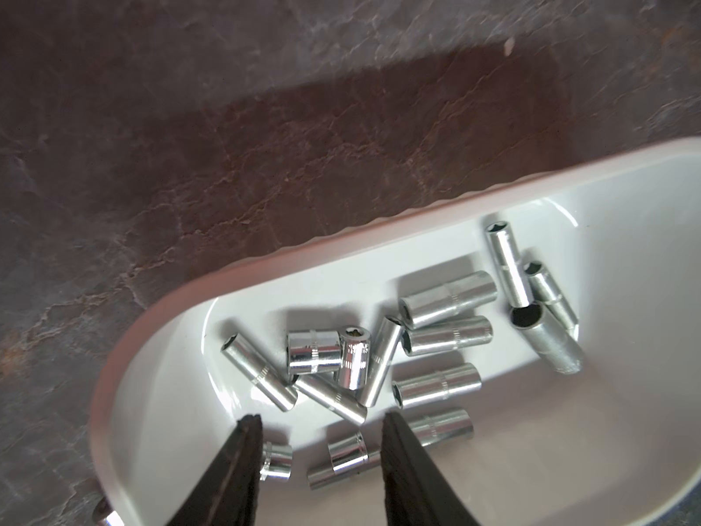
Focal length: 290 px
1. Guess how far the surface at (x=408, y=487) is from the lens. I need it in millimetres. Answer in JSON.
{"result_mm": 71}
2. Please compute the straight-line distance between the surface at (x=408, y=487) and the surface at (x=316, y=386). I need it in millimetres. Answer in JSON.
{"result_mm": 90}
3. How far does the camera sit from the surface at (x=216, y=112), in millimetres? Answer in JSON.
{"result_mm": 123}
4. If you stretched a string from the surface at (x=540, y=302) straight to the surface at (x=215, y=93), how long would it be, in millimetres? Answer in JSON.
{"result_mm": 196}
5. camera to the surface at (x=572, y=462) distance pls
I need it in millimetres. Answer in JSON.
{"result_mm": 177}
